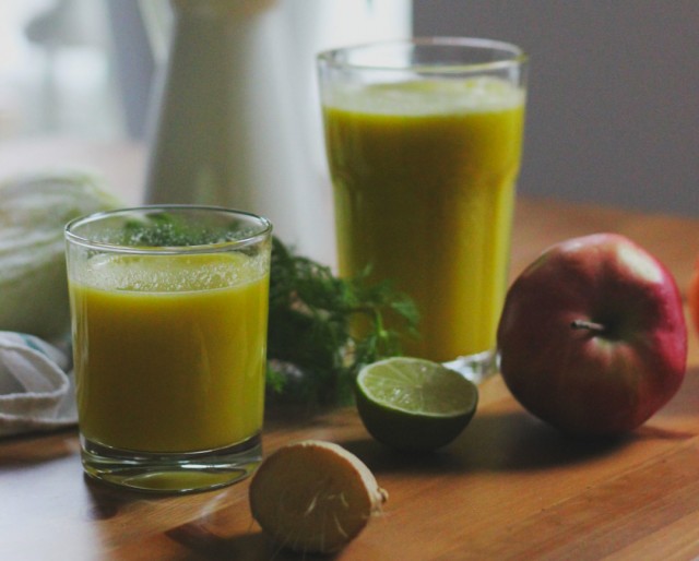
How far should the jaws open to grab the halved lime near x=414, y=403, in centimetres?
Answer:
Close to 4.5 cm.
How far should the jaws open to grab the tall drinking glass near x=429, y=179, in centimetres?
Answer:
Close to 8.0 cm.
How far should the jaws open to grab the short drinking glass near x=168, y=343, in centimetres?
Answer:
Close to 6.8 cm.
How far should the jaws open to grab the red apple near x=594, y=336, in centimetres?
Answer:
Close to 7.7 cm.
